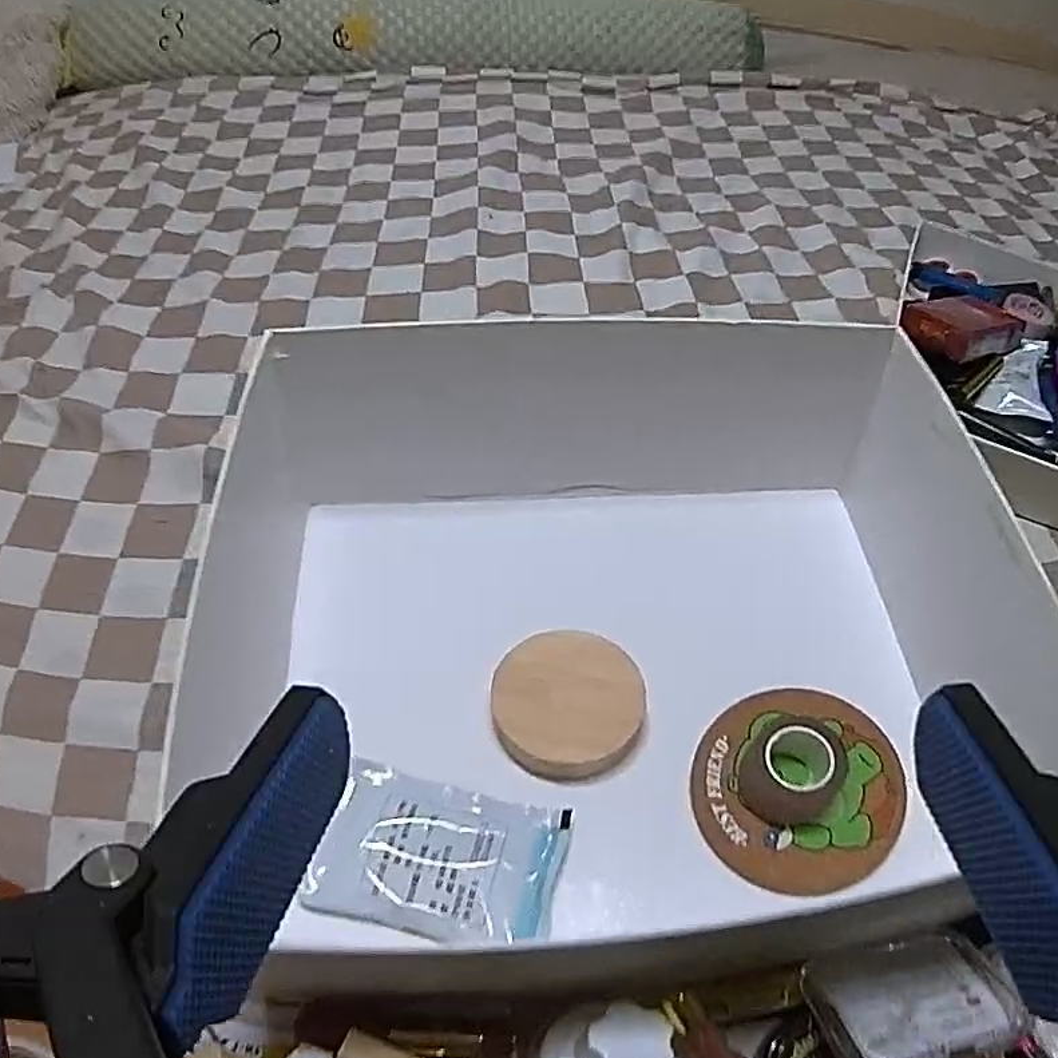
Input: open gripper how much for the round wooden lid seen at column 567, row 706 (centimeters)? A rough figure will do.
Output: 7 cm
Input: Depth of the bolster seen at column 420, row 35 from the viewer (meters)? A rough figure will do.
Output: 0.85 m
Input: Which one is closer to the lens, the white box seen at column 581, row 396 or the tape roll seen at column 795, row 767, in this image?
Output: the tape roll
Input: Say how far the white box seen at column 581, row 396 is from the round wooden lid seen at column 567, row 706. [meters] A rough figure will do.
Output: 0.15 m
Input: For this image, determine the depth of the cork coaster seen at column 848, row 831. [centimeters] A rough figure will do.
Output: 32 cm
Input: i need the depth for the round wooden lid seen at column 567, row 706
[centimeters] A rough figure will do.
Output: 34 cm
